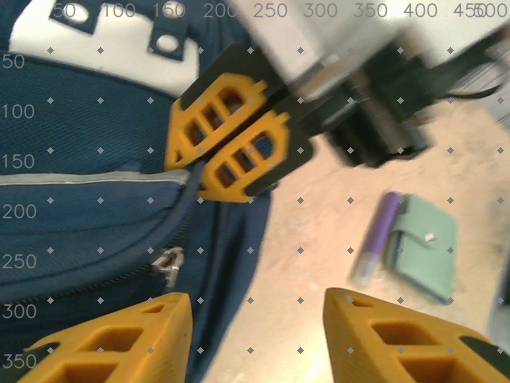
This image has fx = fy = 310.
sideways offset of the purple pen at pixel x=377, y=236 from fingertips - 130 mm to the right
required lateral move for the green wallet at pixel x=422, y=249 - right
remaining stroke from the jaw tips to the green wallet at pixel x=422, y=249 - 202 mm
